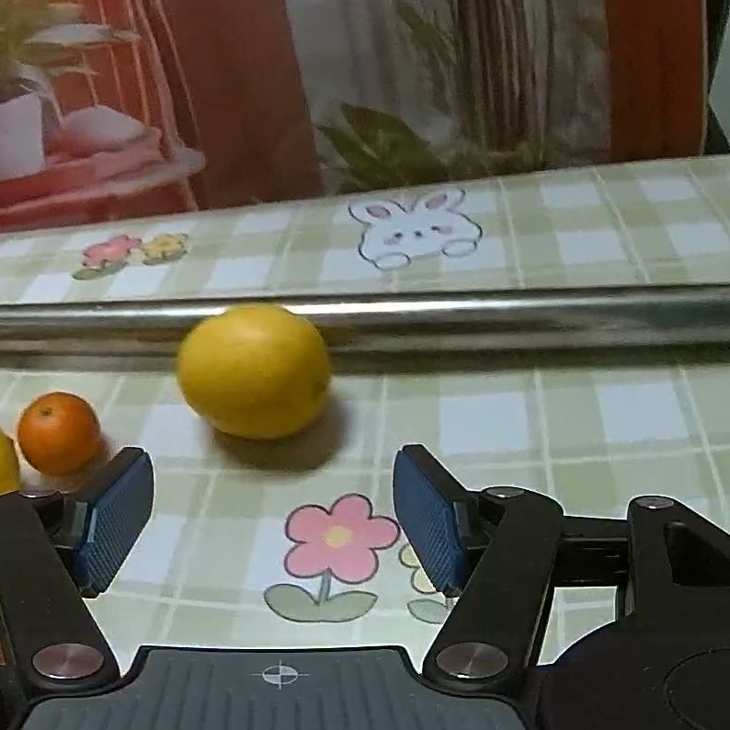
From where the picture was taken, the small orange at [61, 426] is about 11 inches away.
The distance between the lens and the lemon at [255, 363] is 10 inches.
